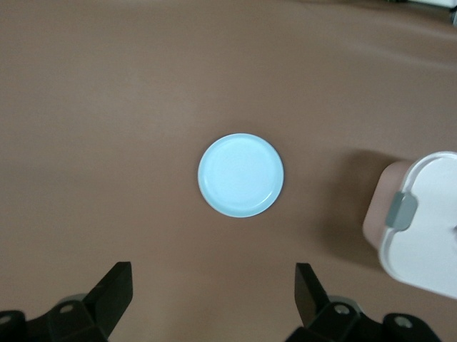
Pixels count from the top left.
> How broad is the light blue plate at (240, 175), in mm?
The real width of the light blue plate at (240, 175) is roughly 188 millimeters.
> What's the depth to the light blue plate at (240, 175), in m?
The light blue plate at (240, 175) lies at roughly 0.620 meters from the camera.
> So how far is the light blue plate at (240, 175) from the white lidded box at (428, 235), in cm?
Measured point to point, the light blue plate at (240, 175) and the white lidded box at (428, 235) are 36.5 centimeters apart.
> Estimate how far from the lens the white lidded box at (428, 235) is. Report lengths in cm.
From where the picture was taken, the white lidded box at (428, 235) is about 47.0 centimeters away.
